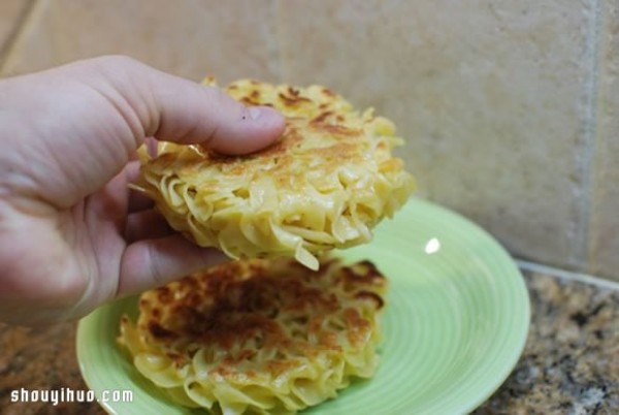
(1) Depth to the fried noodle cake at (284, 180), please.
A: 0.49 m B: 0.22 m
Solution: A
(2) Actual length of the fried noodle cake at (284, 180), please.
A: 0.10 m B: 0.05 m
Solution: A
